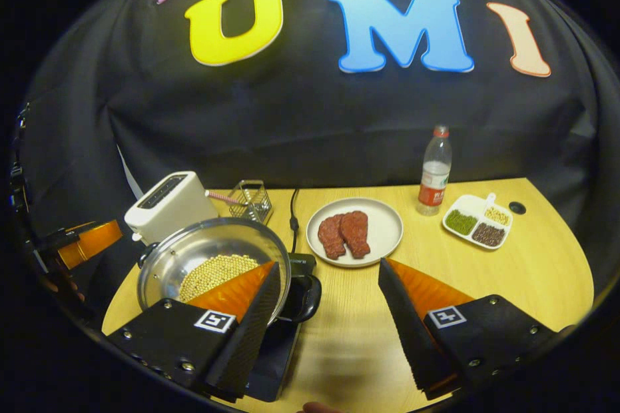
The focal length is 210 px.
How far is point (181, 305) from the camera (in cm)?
6.4
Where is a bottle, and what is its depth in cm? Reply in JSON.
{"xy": [437, 154], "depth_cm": 39.1}
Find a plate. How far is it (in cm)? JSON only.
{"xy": [384, 218], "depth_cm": 47.6}
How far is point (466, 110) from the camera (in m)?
0.44
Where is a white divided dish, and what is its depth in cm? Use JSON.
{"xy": [470, 204], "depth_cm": 45.5}
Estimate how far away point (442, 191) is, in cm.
42.8
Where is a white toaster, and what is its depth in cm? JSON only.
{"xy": [174, 205], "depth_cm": 37.2}
